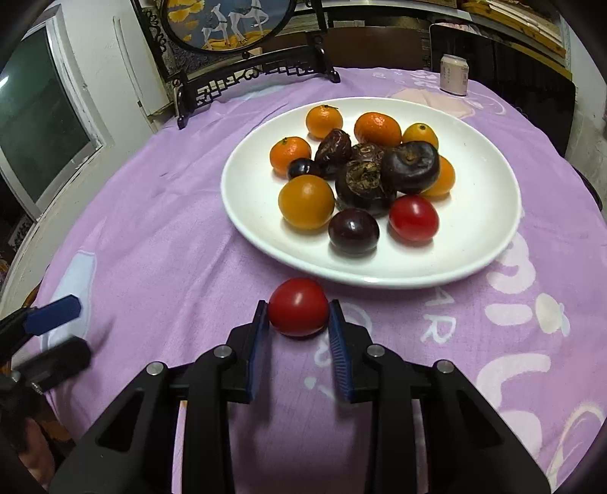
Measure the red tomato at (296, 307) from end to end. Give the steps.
Actual size: about 3.0 cm
Endpoints: (268, 307), (328, 307)
Size in pixels = 328 - 268 = 60 px
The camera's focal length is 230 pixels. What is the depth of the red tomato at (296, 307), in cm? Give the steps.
Distance = focal length * actual size / size in pixels = 230 * 3.0 / 60 = 11.5 cm
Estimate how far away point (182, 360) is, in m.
0.122
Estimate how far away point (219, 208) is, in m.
0.203
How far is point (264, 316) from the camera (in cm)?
11.1
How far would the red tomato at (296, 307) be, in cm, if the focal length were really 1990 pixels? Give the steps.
Distance = focal length * actual size / size in pixels = 1990 * 3.0 / 60 = 99.5 cm
